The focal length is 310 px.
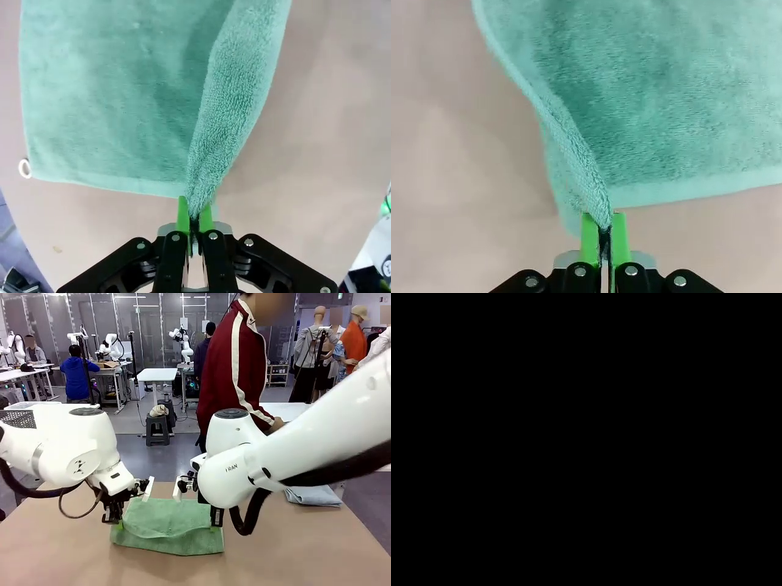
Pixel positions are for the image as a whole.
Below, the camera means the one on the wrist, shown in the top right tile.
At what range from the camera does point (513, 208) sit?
0.229 meters

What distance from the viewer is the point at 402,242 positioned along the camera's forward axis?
229mm

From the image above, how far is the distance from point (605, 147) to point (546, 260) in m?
0.111

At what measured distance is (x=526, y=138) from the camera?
0.699 feet

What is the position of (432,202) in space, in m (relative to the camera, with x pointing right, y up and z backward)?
(-0.123, -0.044, -0.220)

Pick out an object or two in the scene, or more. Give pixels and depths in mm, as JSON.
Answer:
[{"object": "towel", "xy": [686, 74], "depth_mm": 209}]

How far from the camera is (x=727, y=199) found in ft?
0.814

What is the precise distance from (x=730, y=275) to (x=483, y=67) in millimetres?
305

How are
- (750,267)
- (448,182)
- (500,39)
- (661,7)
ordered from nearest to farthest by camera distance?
(500,39) → (661,7) → (448,182) → (750,267)

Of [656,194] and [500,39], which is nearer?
[500,39]

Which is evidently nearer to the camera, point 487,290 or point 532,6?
point 532,6

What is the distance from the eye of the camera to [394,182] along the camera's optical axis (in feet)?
0.695

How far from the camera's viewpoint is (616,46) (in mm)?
199

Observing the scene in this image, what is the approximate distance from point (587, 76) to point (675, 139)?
81mm

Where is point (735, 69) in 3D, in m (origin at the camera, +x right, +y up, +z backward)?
(0.115, 0.060, -0.211)

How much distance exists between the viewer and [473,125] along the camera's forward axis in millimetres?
206

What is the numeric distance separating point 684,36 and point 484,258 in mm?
238

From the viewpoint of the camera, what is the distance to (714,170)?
0.772 feet
